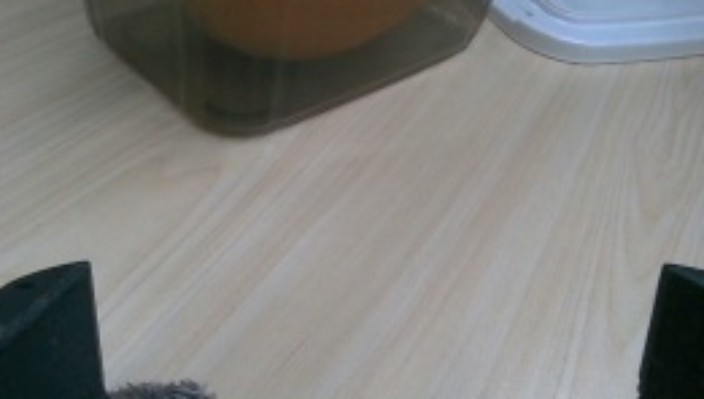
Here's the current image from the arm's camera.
Which sits closer to the camera, the point at (120, 41) or the point at (476, 373), in this frame?
1: the point at (120, 41)
2: the point at (476, 373)
=> 2
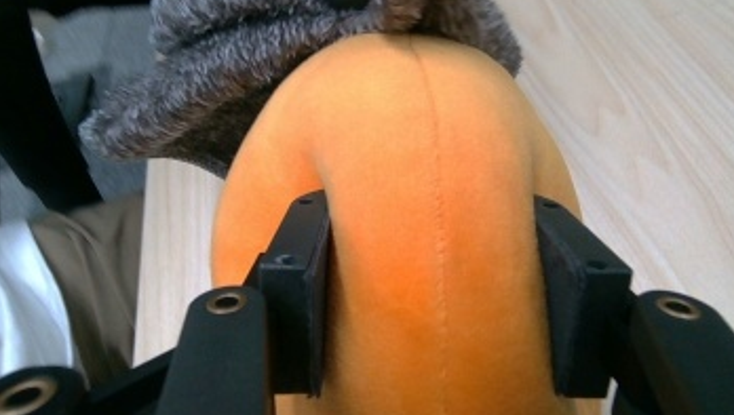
Which sits closer to the camera, the point at (323, 60) or the point at (218, 188), in this frame?
1: the point at (218, 188)
2: the point at (323, 60)
=> 2
